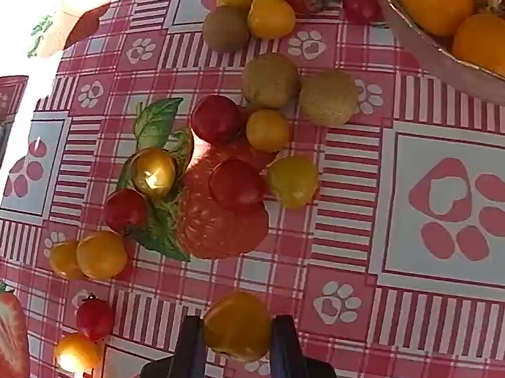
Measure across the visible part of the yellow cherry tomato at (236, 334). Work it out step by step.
Real size ≈ 2.2 cm
Edge pixels: (236, 359), (238, 290)
Size in pixels = sqrt((238 - 236)^2 + (359 - 290)^2) = 69 px
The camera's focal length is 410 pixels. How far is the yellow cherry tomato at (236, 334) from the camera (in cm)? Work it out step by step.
Depth = focal length * real size / size in pixels = 410 * 2.2 / 69 = 13.1 cm
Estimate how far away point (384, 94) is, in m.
0.17
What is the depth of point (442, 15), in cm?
14.0
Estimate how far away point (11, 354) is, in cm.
22.0
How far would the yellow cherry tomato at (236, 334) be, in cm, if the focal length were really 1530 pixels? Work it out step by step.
Depth = focal length * real size / size in pixels = 1530 * 2.2 / 69 = 48.8 cm
